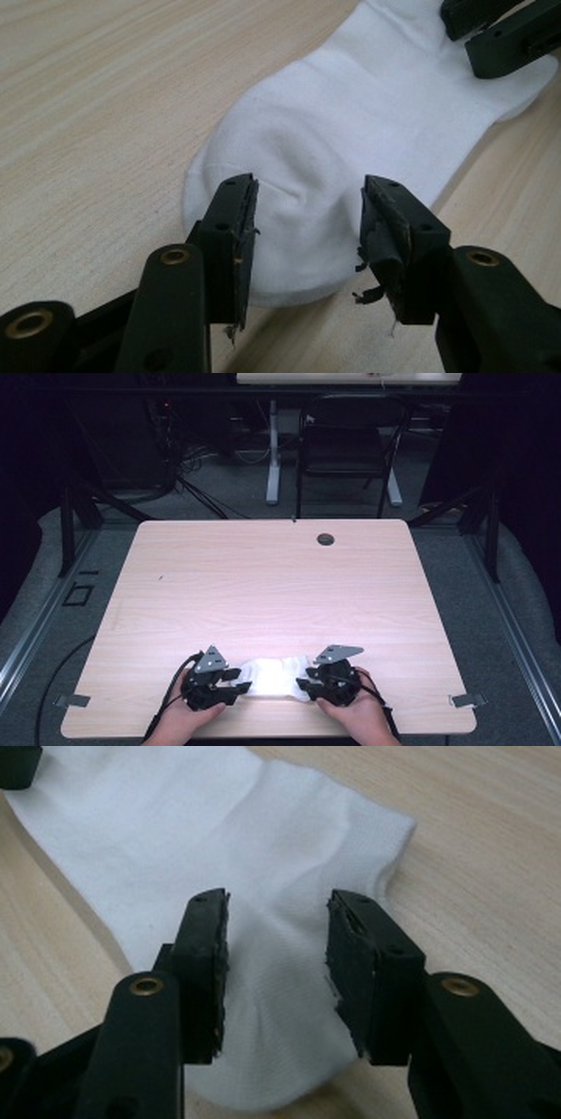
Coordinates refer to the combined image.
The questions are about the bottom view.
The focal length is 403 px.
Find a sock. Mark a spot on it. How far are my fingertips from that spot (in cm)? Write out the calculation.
Where the fingertips would meet: pixel (274, 920), depth ≈ 11.2 cm
Sock: pixel (203, 822), depth ≈ 13.1 cm
Ahead = object depth - fingertip depth = 13.1 - 11.2 = 1.9 cm
Right of the fingertips ≈ -2.2 cm
Down from the fingertips ≈ -3.1 cm
Distance = √(ahead² + right² + down²) = √(1.9² + (-2.2)² + (-3.1)²) = 4.2 cm
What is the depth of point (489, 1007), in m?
0.060
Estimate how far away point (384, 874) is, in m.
0.102
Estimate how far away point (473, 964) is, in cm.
11.0
